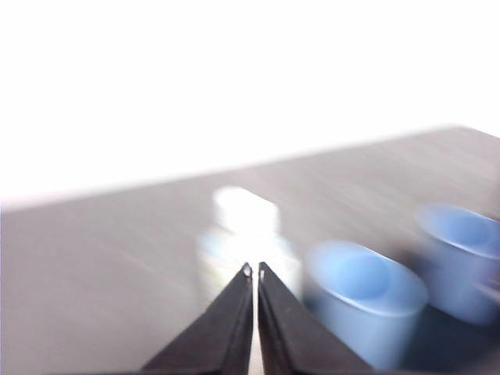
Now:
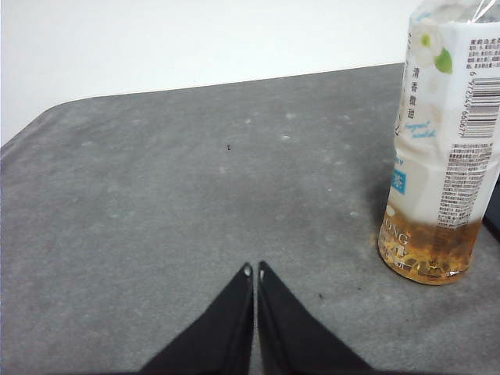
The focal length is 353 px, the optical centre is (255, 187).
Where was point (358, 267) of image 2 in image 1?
out of view
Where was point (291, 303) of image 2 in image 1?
on the gripper
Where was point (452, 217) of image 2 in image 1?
hidden
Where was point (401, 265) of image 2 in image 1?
out of view
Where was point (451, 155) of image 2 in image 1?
hidden
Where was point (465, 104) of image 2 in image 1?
hidden
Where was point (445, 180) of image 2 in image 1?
hidden
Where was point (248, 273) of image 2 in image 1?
on the gripper
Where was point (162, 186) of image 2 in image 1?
out of view
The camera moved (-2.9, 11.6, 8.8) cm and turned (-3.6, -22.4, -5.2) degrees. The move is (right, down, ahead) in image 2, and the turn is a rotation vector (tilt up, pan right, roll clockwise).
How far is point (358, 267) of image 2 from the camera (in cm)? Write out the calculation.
In image 1: out of view, so can't triangulate
Depth by eye ≈ 27.0 cm
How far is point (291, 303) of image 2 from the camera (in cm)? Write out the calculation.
In image 1: it moves with the camera, so can't triangulate
Depth by eye ≈ 9.1 cm
